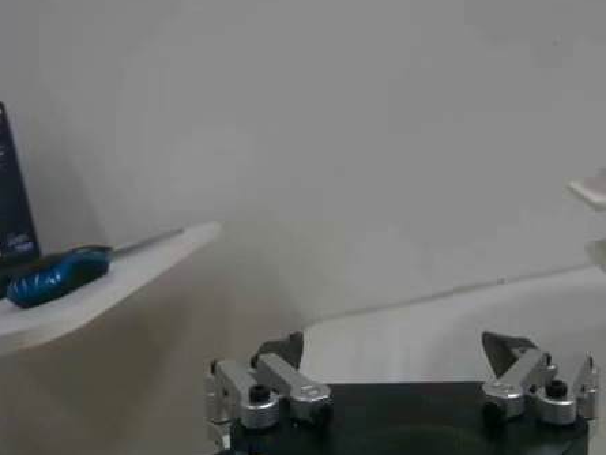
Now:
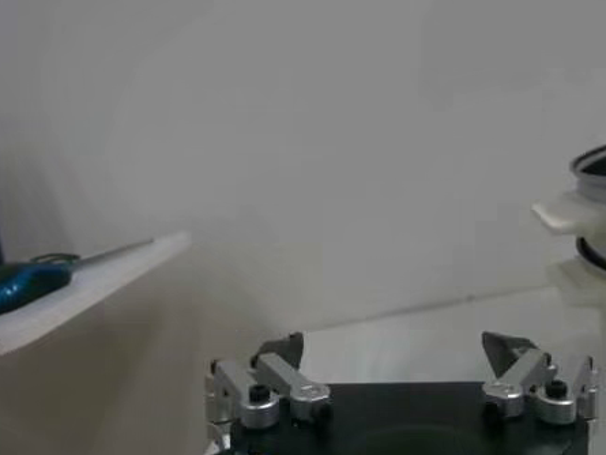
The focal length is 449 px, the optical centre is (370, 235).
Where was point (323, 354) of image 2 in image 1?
[354, 339]
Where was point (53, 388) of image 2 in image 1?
[92, 376]
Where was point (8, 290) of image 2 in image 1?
[52, 279]
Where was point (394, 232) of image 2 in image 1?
[421, 215]
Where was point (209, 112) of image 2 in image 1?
[233, 100]
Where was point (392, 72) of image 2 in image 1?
[417, 53]
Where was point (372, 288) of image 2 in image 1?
[400, 272]
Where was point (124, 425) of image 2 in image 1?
[160, 411]
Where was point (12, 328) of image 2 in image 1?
[58, 316]
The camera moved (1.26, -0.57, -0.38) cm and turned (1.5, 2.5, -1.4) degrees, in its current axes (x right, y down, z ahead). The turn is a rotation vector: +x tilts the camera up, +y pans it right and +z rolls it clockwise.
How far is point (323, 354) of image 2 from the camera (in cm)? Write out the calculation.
Same point in image 1: (354, 339)
Lens distortion: small
Without the rotation = (354, 339) rotated by (-1.5, -2.5, 1.4) degrees = (331, 351)
Shift in x = 331 - 323 = 8 px, too small to triangulate
Depth ≈ 63.7 cm
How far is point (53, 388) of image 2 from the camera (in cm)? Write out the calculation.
Same point in image 1: (92, 376)
Lens distortion: small
Without the rotation = (92, 376) rotated by (-1.5, -2.5, 1.4) degrees = (58, 386)
Shift in x = 58 - 53 = 5 px, too small to triangulate
Depth ≈ 82.0 cm
